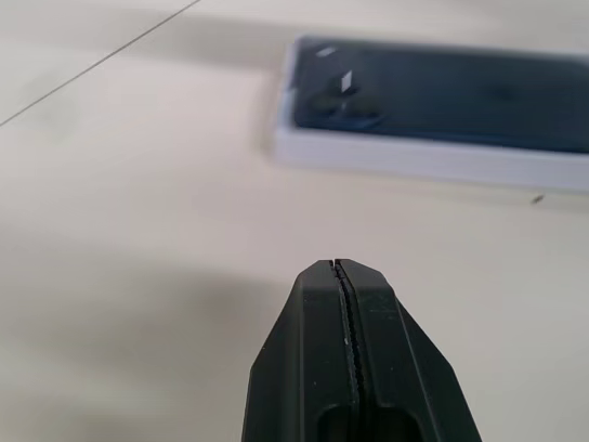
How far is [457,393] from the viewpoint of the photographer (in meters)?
0.060

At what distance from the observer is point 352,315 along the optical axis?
70 mm

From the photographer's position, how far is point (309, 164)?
0.618 feet

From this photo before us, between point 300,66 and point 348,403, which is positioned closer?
point 348,403

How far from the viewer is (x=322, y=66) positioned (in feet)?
0.690

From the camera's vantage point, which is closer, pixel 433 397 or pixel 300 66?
pixel 433 397

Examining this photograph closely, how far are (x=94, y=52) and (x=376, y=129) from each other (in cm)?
18.9

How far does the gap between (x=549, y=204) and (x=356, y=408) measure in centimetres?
15.9

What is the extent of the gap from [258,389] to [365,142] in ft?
0.438

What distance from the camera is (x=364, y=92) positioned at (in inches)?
7.71

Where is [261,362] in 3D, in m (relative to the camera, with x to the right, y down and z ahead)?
(-0.005, 0.023, 0.067)

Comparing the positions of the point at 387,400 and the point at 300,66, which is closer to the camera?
the point at 387,400

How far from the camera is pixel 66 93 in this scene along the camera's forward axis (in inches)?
9.34

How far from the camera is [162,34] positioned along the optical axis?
27.5 centimetres

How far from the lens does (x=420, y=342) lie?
67mm

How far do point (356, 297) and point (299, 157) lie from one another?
4.78 inches

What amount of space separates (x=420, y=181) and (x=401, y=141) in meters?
0.020

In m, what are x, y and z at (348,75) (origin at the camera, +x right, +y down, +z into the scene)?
(0.025, -0.069, 0.205)

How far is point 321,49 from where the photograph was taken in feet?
0.725

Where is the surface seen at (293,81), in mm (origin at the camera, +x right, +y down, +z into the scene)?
(0, -66, 204)
